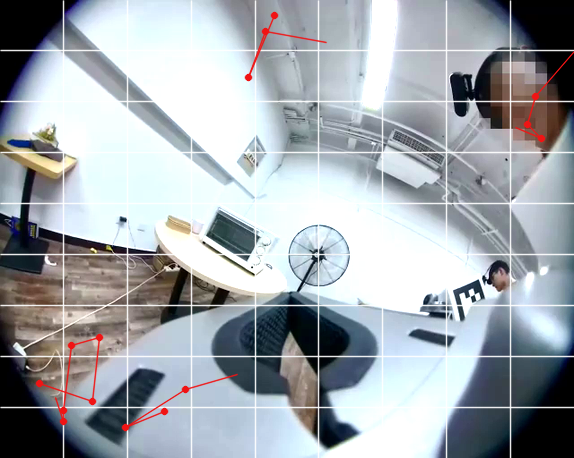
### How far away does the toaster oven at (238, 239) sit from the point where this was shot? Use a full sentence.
The toaster oven at (238, 239) appears at a camera distance of 0.76 meters.

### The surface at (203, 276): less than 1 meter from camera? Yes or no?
Yes.

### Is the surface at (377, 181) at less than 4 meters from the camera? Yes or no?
Yes.

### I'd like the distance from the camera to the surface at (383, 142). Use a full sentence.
The estimated depth of the surface at (383, 142) from the camera is 1.65 meters.

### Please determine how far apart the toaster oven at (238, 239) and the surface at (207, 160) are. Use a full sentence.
Going straight from the toaster oven at (238, 239) to the surface at (207, 160) covers 1.32 meters.

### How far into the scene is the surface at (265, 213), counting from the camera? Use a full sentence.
Along the camera's viewing axis, the surface at (265, 213) is 2.39 meters out.

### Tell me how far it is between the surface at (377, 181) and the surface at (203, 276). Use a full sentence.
The Euclidean distance from the surface at (377, 181) to the surface at (203, 276) measures 2.75 meters.

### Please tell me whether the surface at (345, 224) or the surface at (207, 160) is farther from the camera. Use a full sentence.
Of the surface at (345, 224) and the surface at (207, 160), the more distant from the viewpoint is the surface at (345, 224).

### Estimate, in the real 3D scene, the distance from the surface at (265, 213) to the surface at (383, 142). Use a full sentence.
Going straight from the surface at (265, 213) to the surface at (383, 142) covers 2.32 meters.

